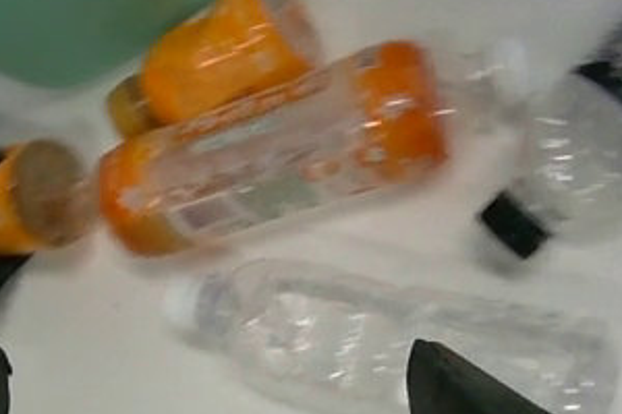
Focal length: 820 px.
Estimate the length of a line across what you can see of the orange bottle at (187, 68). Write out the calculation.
Actual span: about 11.9 cm
Opposite edges: (109, 111), (302, 6)
Span in the image = sqrt((302 - 109)^2 + (111 - 6)^2) = 220 px
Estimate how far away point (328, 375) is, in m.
0.412
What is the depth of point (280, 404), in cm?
42.3
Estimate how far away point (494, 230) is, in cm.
34.7
